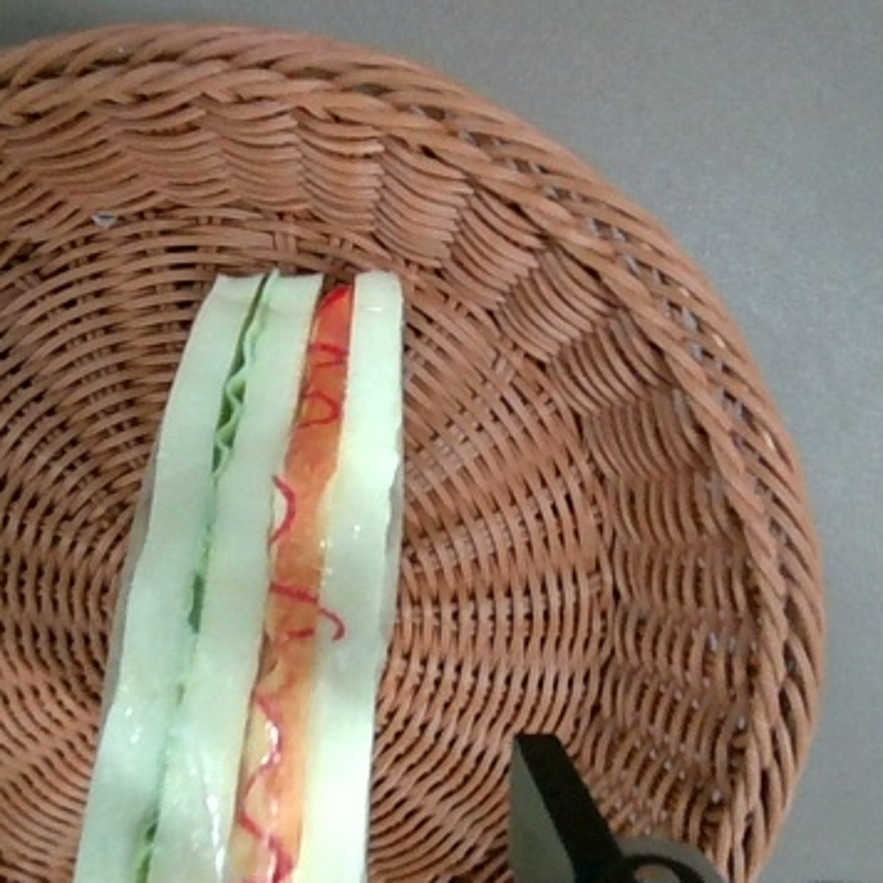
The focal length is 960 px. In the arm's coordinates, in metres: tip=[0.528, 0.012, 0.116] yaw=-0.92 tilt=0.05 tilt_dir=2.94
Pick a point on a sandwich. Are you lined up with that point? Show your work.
Sandwich: pixel (261, 638)
Where the gripper would land: (295, 718)
Gap right in the picture ~ -0.007 m
Gap up in the picture ~ 0.012 m
Picture right, in the arm's axes = (cos(yaw), sin(yaw)) = (cos(-0.92), sin(-0.92)) = (0.606, -0.796)
Picture up, in the arm's axes = (-sin(yaw), cos(yaw)) = (0.796, 0.606)
Move = gap right * picture right + gap up * picture up = -0.007 * (0.606, -0.796) + 0.012 * (0.796, 0.606) = (0.005, 0.013) m
Goal = tip + move = (0.528, 0.012) + (0.005, 0.013) = (0.533, 0.025) m
Distance to move = sqrt(0.005**2 + 0.013**2) = 0.014 m
Lined up (within 0.02 m)? 0.014 < 0.02, so yes
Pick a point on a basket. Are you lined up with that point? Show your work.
Basket: pixel (606, 474)
Where the gripper would land: (295, 718)
Gap right in the picture ~ 0.075 m
Gap up in the picture ~ 0.024 m
Picture right, in the arm's axes = (cos(yaw), sin(yaw)) = (cos(-0.92), sin(-0.92)) = (0.606, -0.796)
Picture up, in the arm's axes = (-sin(yaw), cos(yaw)) = (0.796, 0.606)
Move = gap right * picture right + gap up * picture up = 0.075 * (0.606, -0.796) + 0.024 * (0.796, 0.606) = (0.065, -0.045) m
Goal = tip + move = (0.528, 0.012) + (0.065, -0.045) = (0.593, -0.033) m
Distance to move = sqrt(0.065**2 + (-0.045)**2) = 0.079 m
Lined up (within 0.02 m)? 0.079 >= 0.02, so no
